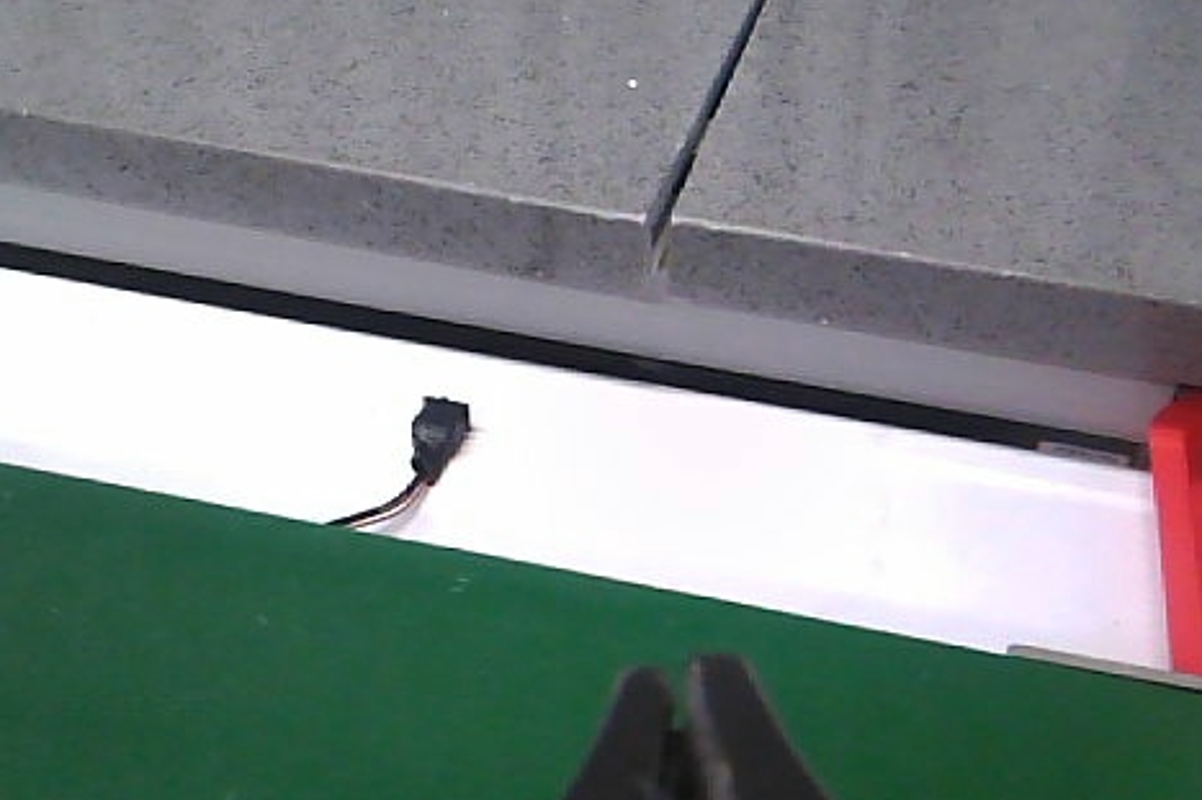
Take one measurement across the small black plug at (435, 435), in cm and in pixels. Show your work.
Actual size ≈ 3.5 cm
Endpoints: (416, 474), (452, 403)
Size in the image = √((452 - 416)² + (474 - 403)²) = 80 px
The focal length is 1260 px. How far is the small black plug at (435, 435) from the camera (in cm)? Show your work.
Distance from the camera = focal length · actual size / size in the image = 1260 · 3.5 / 80 = 55.1 cm
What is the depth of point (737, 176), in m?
0.534
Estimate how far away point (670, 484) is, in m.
0.531
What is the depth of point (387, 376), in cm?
57.6
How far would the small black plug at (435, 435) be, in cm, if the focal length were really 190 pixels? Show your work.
Distance from the camera = focal length · actual size / size in the image = 190 · 3.5 / 80 = 8.3 cm
